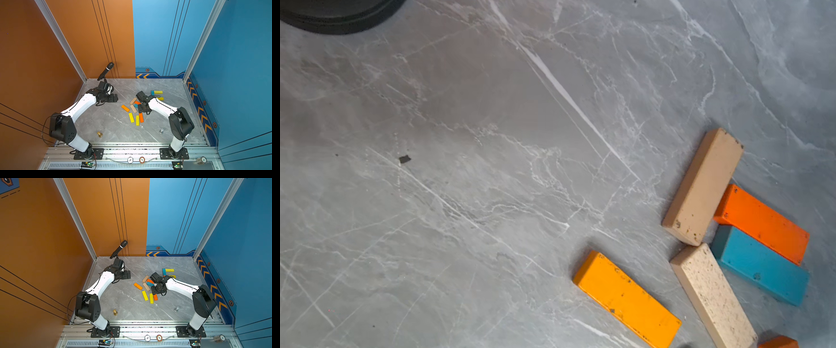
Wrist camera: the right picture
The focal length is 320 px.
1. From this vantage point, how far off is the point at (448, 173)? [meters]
0.217
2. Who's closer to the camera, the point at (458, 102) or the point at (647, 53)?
point at (458, 102)
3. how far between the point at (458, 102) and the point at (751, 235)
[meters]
0.251
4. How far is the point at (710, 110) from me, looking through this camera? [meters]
0.293
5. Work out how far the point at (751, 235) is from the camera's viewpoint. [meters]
0.275
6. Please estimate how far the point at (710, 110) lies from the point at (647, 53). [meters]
0.072
